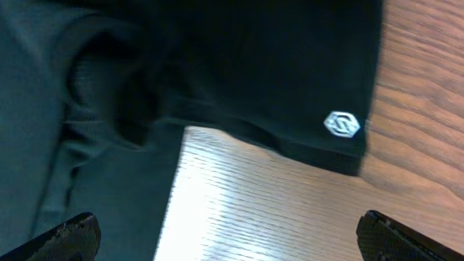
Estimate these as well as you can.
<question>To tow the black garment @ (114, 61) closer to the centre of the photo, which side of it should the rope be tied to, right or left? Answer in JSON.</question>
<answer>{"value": "right"}</answer>
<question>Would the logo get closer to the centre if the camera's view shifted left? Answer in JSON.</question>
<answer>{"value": "no"}</answer>
